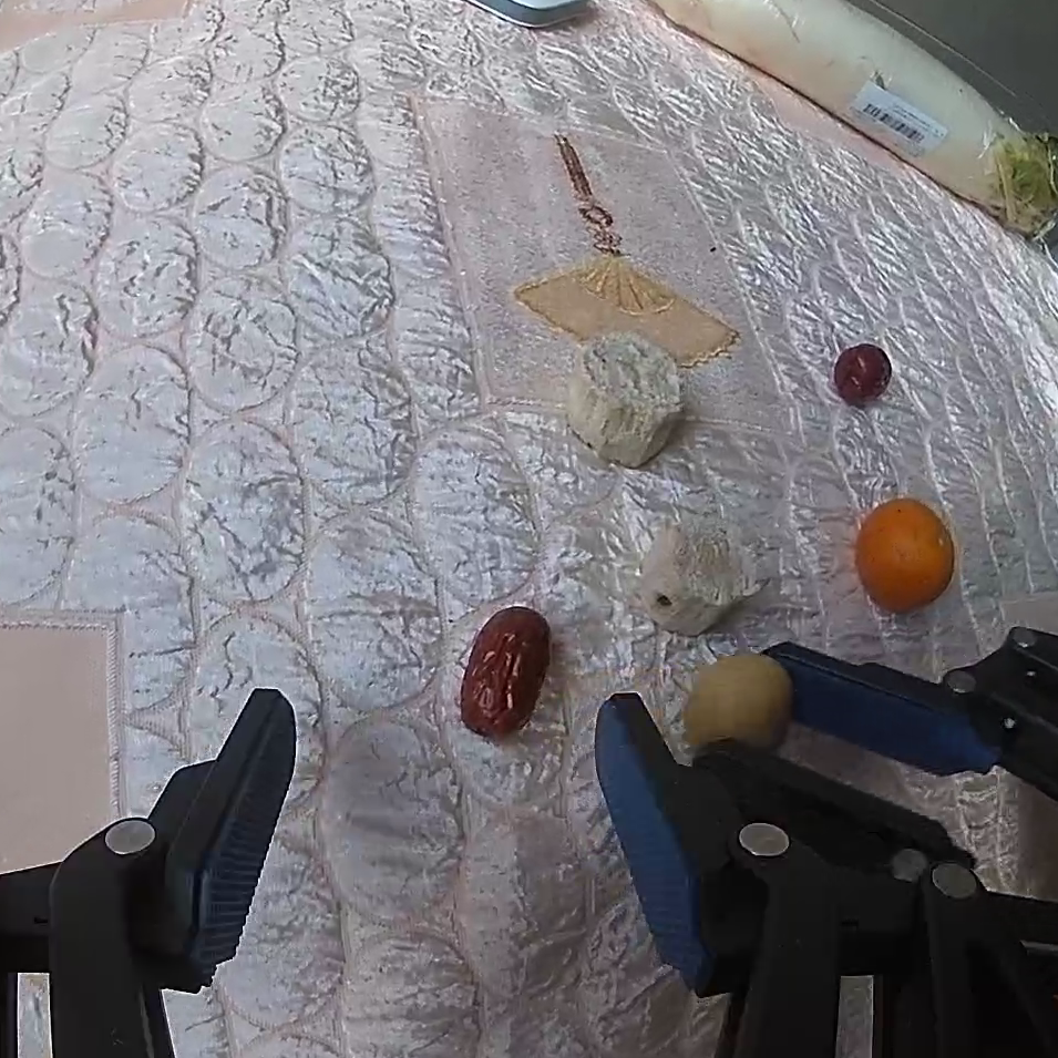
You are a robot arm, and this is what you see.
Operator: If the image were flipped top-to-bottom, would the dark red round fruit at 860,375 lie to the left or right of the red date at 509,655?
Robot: Right
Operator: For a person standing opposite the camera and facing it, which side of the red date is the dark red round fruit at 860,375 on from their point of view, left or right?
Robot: Left
